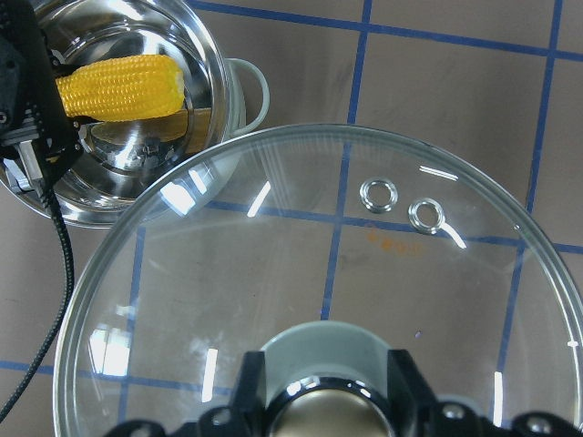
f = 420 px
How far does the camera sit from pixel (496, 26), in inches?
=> about 20.2 in
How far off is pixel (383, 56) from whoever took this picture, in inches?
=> about 20.3 in
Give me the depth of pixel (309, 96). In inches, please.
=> about 20.4 in
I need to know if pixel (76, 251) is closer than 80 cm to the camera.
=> yes
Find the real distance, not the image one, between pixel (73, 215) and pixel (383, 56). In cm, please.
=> about 39.0 cm
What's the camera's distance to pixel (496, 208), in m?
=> about 0.203 m
